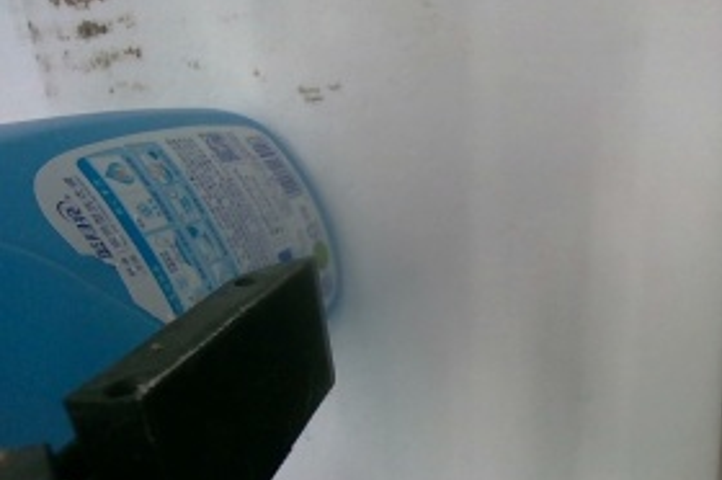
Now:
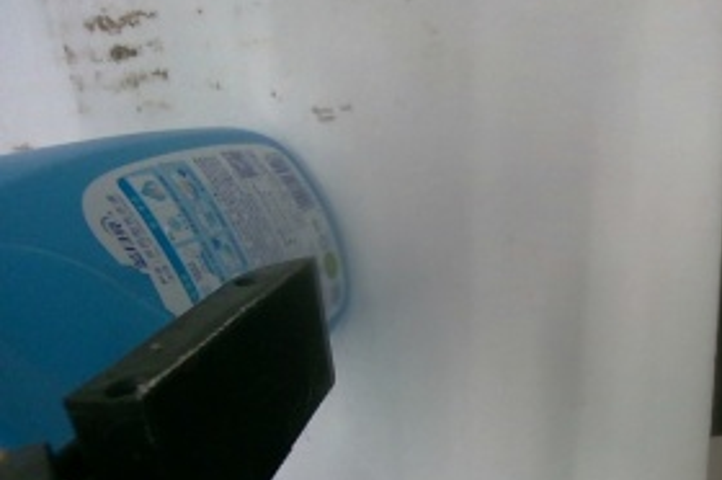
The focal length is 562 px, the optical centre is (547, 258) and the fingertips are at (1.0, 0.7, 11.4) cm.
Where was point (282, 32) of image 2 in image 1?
[263, 5]
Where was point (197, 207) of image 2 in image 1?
[170, 192]
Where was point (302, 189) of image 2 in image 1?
[289, 174]
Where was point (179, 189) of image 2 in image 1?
[149, 172]
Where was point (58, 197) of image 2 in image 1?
[7, 179]
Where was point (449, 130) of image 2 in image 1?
[445, 110]
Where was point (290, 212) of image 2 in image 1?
[275, 199]
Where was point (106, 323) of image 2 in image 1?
[64, 319]
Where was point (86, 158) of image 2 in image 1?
[40, 136]
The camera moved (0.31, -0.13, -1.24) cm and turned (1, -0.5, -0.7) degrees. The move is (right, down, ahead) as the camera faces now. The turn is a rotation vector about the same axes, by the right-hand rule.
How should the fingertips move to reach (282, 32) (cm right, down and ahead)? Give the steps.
Match in image 1: (263, 5)
Lens distortion: small
Corrected for the turn = (263, 5) rotated by (-1, 0.5, 0.7) degrees = (274, 14)
Disparity in y = 14 − 32 = -18 px
Pixels from centre = 14 − 258 = -244 px
Depth = (focal length × move down − pixels from centre × move ahead) ÷ disparity = (562 × (-0.13) − (-244) × (-1.24)) ÷ (-18) = (-73.06 − 302.56) ÷ (-18) = -375.62 ÷ (-18) = 20.9 cm
Right of the camera ≈ -10.0 cm
Down from the camera ≈ -8.5 cm
From the fingertips = (right, down, depth) − fingertips = (-10.0, -8.5, 20.9) − (1.0, 0.7, 11.4) = (-11.0, -9.2, 9.5) cm
Would the fingertips close on that exact spot? no
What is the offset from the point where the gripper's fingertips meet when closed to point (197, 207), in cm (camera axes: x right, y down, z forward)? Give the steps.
Match in image 1: (170, 192)
Lens distortion: small
Corrected for the turn = (170, 192) rotated by (-1, 0.5, 0.7) degrees = (179, 198)
Disparity in x = 179 − 197 = -18 px
Pixels from centre = 179 − 547 = -368 px
Depth = (focal length × move right − pixels from centre × move ahead) ÷ disparity = (562 × 0.31 − (-368) × (-1.24)) ÷ (-18) = (174.22 − 456.32) ÷ (-18) = -282.1 ÷ (-18) = 15.7 cm
Right of the camera = (x − centre x) × depth ÷ focal length = (197 − 547) × 15.7 ÷ 562 = -9.8 cm
Down from the camera = (y − centre y) × depth ÷ focal length = (207 − 258) × 15.7 ÷ 562 = -1.4 cm
From the fingertips = (right, down, depth) − fingertips = (-9.8, -1.4, 15.7) − (1.0, 0.7, 11.4) = (-10.8, -2.1, 4.3) cm
Would the fingertips close on that exact spot? no
